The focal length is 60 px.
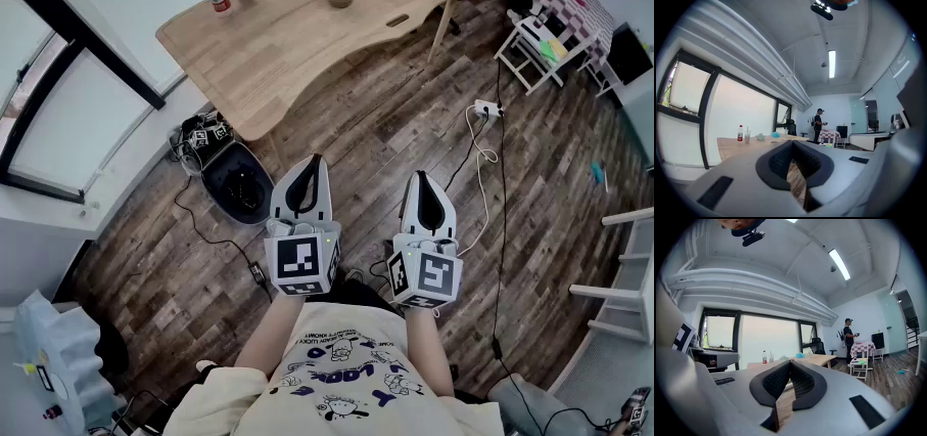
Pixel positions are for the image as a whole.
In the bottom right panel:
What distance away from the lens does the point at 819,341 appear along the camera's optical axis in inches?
75.34

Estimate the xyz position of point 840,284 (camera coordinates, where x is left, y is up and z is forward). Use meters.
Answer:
(-2.180, 1.917, 2.124)

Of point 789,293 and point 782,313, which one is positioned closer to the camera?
point 789,293

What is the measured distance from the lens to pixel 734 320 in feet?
3.459

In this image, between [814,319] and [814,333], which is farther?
[814,333]

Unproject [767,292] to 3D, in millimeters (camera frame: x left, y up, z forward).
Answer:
(445, 634, 1040)

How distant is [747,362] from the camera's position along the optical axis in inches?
42.04

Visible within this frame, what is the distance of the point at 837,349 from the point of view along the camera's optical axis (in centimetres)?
246.0

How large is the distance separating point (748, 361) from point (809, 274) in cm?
308.4

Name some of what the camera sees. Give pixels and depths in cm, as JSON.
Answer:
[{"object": "person", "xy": [848, 336], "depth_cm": 163.9}]

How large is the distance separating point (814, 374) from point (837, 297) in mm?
3833

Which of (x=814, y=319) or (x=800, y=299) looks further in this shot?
(x=814, y=319)

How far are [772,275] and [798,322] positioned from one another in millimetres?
1605

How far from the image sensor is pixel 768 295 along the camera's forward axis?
43.97 inches

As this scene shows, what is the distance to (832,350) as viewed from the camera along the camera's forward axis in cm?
150.1

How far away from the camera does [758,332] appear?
4.480 feet

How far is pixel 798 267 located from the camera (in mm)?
1591

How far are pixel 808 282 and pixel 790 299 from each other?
1.612 meters
